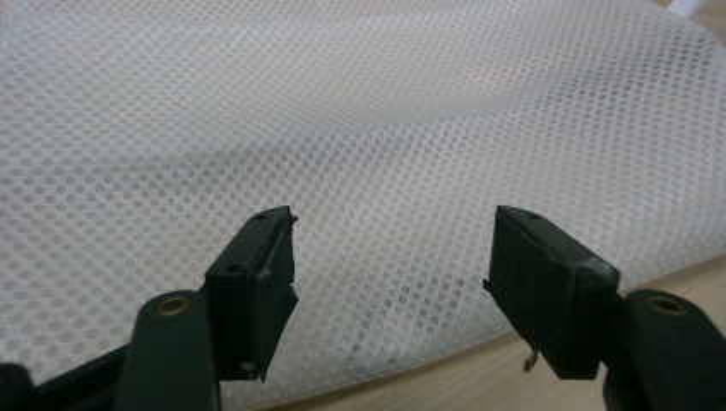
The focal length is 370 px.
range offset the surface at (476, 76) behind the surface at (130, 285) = 63 mm
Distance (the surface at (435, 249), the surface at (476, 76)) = 105 mm
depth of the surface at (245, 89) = 184 mm
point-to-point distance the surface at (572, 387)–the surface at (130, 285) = 170 mm
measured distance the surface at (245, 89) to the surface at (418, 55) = 94 mm
